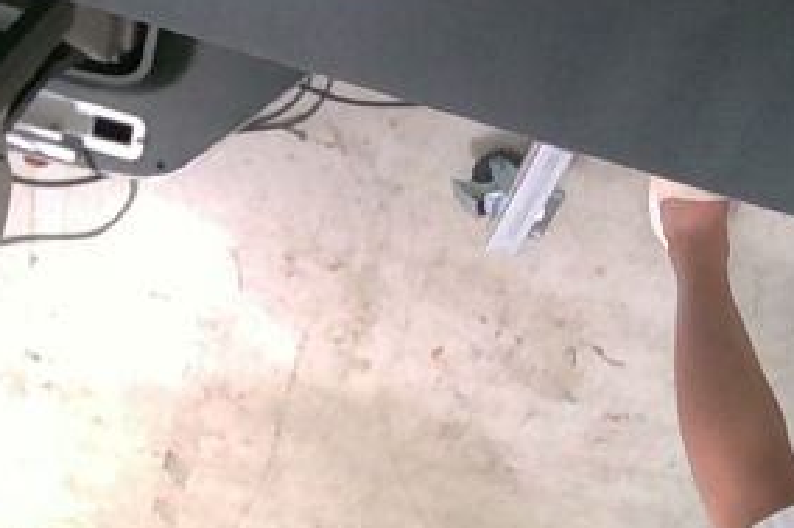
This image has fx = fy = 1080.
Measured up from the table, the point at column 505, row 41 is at 0.0 inches.
